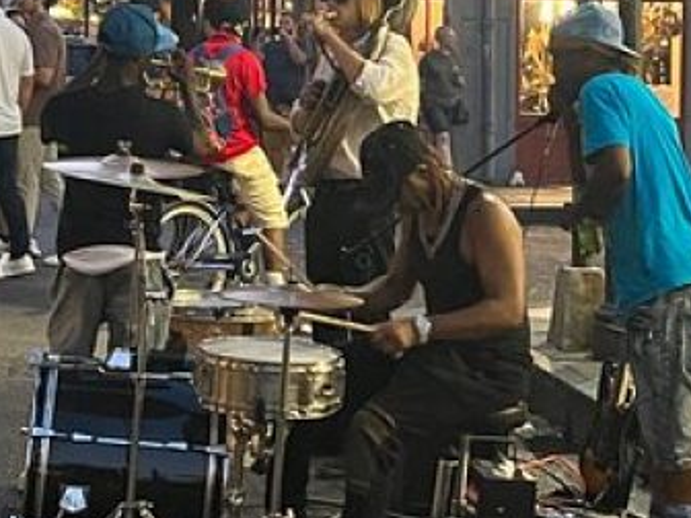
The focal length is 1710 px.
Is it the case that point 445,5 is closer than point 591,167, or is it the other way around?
point 591,167

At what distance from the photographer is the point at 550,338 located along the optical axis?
899cm

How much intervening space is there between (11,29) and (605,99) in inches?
253

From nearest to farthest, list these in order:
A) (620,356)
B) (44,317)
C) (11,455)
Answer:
(620,356)
(11,455)
(44,317)

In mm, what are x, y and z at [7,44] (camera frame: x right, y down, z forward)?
(-2132, -1351, 10605)

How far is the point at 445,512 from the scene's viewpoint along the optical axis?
552 cm

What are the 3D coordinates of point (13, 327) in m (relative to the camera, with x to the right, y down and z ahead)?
(-1.83, 0.38, 9.37)

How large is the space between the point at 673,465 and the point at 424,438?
75 centimetres

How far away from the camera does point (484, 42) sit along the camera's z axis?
18.1m

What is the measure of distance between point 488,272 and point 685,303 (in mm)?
596

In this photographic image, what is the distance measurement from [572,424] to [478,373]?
8.77 ft

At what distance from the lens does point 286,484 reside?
210 inches

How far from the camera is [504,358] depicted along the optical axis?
16.9ft

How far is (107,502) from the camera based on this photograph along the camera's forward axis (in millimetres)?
4890

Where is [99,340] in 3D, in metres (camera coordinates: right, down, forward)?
(-1.07, 0.35, 7.41)

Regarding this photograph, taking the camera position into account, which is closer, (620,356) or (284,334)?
(284,334)

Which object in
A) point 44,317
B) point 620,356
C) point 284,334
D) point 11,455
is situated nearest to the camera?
point 284,334

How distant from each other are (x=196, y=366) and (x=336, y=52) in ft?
8.48

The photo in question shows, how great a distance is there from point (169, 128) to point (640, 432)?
6.71 ft

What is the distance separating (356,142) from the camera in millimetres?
7178

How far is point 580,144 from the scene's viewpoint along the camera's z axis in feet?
16.7

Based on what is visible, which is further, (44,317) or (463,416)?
(44,317)

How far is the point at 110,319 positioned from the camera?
6323 millimetres
